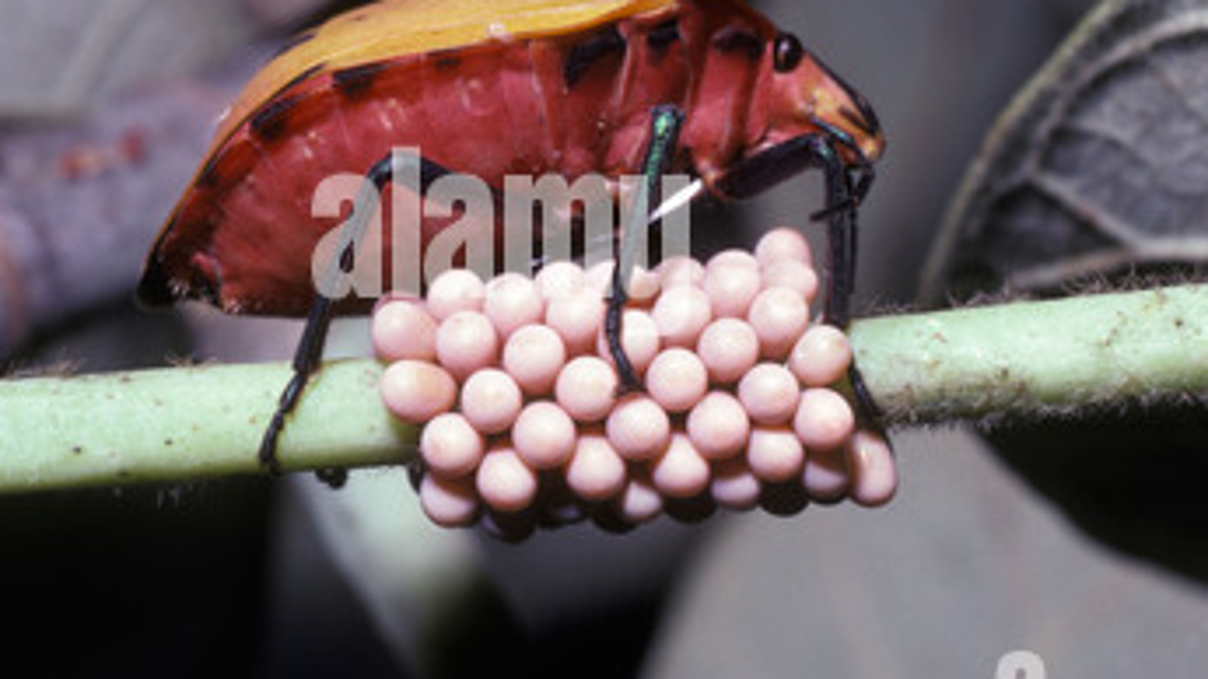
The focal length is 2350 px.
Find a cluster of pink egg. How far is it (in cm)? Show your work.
Location: (604, 439)
Endpoints: (386, 390), (884, 439)
Apparent size = sqrt((884 - 386)**2 + (439 - 390)**2) = 500 px
True size ~ 1.2 cm
Distance = focal length * true size / apparent size = 2350 * 1.2 / 500 = 5.6 cm
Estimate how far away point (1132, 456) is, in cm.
7.4
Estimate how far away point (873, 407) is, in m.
0.056
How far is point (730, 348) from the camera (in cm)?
5.6
